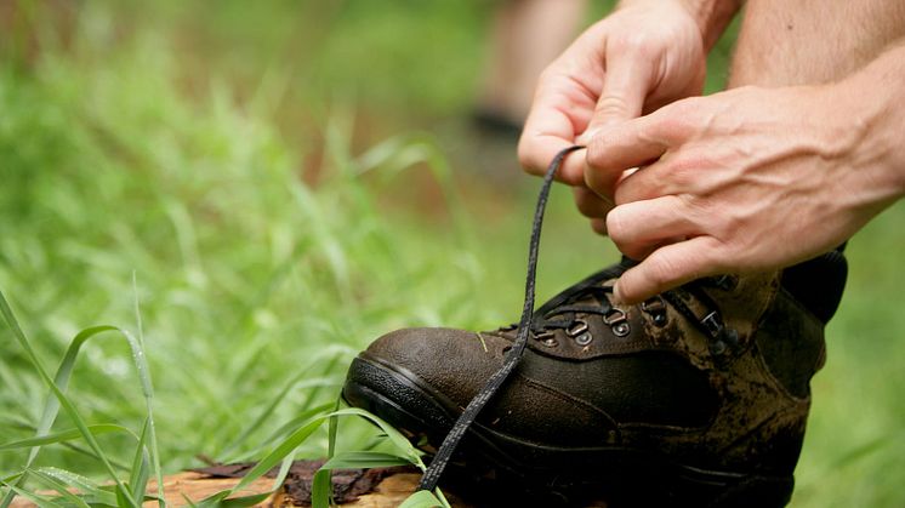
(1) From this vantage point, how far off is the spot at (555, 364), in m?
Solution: It's roughly 0.872 meters from the lens.
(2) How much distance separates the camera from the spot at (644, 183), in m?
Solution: 0.839 meters or so.
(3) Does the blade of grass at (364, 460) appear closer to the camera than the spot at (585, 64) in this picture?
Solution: Yep
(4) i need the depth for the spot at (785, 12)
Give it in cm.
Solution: That's 90.2 centimeters.
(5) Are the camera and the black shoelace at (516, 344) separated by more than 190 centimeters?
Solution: Nope
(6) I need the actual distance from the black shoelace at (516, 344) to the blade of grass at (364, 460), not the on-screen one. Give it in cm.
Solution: Best guess: 12.1 centimeters.
